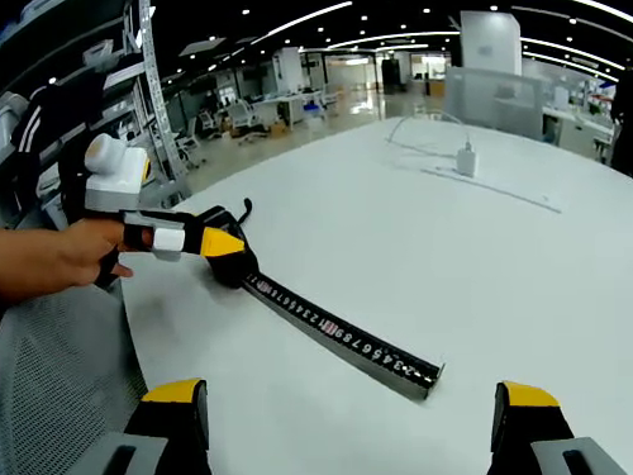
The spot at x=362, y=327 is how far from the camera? 0.8 feet.
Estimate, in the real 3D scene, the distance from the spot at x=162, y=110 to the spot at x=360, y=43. 19.4 feet.
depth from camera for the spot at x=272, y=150 11.7 feet.
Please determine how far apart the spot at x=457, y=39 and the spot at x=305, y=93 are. 11.5 feet.
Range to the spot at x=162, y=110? 2.7 feet.
